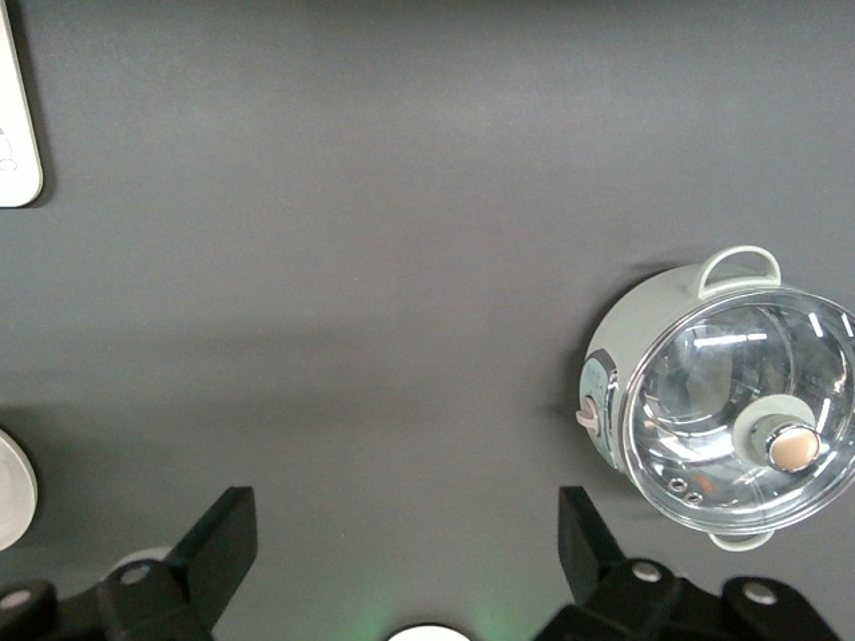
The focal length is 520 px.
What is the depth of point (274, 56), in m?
0.503
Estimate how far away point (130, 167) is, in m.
0.529
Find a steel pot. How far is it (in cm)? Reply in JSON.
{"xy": [722, 399], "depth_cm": 56.7}
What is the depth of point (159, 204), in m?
0.539
